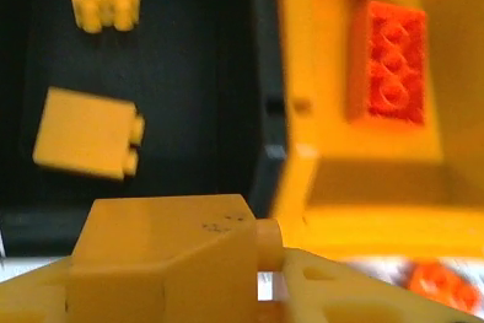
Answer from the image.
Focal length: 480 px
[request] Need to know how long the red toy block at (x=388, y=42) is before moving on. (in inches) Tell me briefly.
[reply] around 2.4 inches
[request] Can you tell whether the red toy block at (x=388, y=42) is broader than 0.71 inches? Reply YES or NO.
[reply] YES.
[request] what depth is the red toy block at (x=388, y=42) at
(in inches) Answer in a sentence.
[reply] I'd say 9.6 inches.
